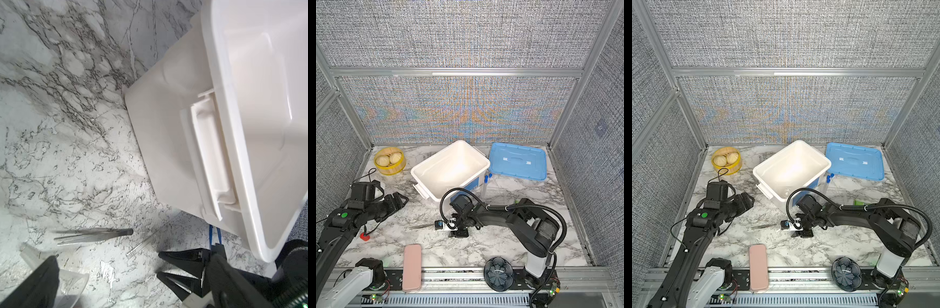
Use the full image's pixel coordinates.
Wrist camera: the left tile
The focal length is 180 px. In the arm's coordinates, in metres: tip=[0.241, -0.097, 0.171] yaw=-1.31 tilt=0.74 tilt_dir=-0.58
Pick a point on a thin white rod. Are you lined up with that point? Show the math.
Thin white rod: pixel (142, 245)
Spot straight below the gripper: (58, 206)
Error right in the picture ≈ 0.132 m
Error up in the picture ≈ -0.078 m
Picture right, in the arm's axes = (cos(yaw), sin(yaw)) = (cos(-1.31), sin(-1.31)) = (0.258, -0.966)
Picture up, in the arm's axes = (-sin(yaw), cos(yaw)) = (0.966, 0.258)
Move = error right * picture right + error up * picture up = 0.132 * (0.258, -0.966) + (-0.078) * (0.966, 0.258) = (-0.041, -0.148) m
Goal = tip + move = (0.241, -0.097) + (-0.041, -0.148) = (0.200, -0.245) m
Length of the move = sqrt((-0.041)^2 + (-0.148)^2) = 0.154 m
Lined up (within 0.02 m)? 0.154 >= 0.02, so no
